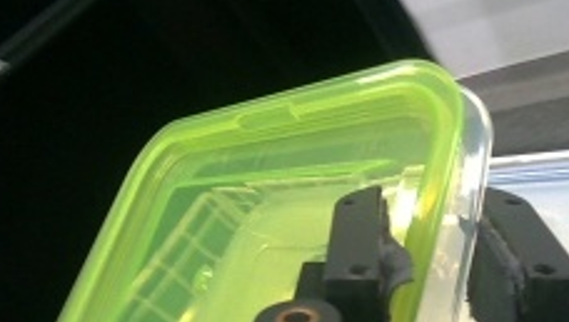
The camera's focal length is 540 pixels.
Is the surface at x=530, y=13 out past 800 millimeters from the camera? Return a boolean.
true
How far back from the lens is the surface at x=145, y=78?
~130.9 centimeters
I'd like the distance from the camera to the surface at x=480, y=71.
~186.1 centimeters
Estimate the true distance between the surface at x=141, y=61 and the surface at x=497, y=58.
~115.3 centimeters
